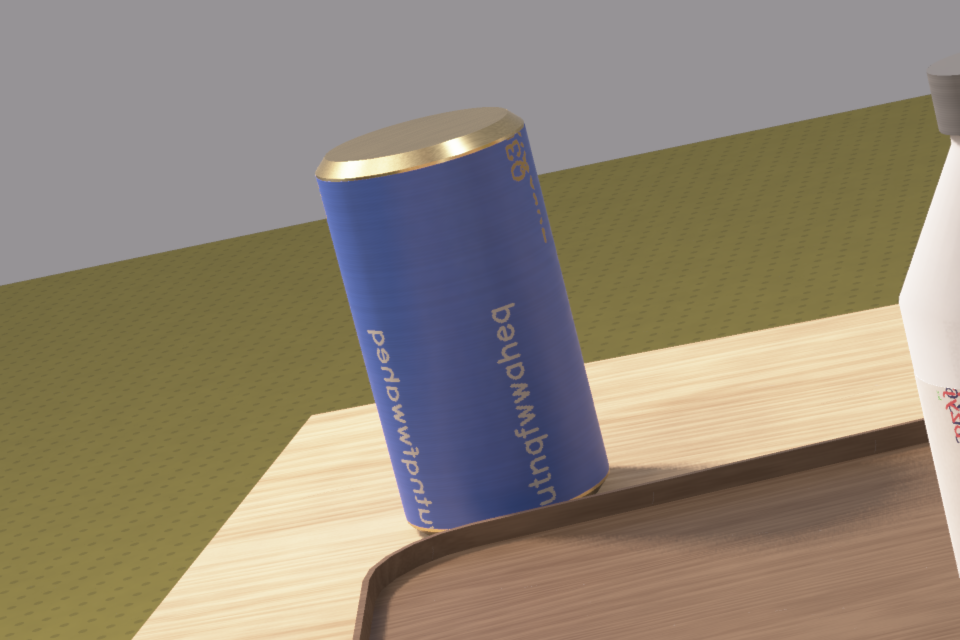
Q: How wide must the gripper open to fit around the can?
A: about 0.065 meters
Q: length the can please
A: about 0.126 meters
